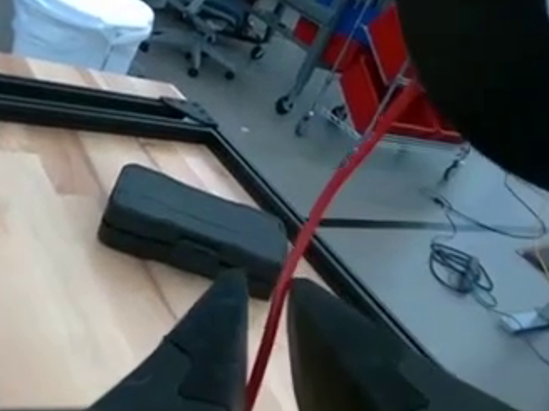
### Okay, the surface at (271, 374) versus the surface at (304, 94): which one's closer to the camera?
surface at (271, 374)

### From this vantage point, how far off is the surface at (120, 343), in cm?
34.7

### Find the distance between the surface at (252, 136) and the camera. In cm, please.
293.9

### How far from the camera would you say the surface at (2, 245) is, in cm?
37.2

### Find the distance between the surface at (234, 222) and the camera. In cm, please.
46.6

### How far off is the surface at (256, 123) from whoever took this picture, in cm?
314.4

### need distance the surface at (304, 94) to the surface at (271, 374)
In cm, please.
325.9

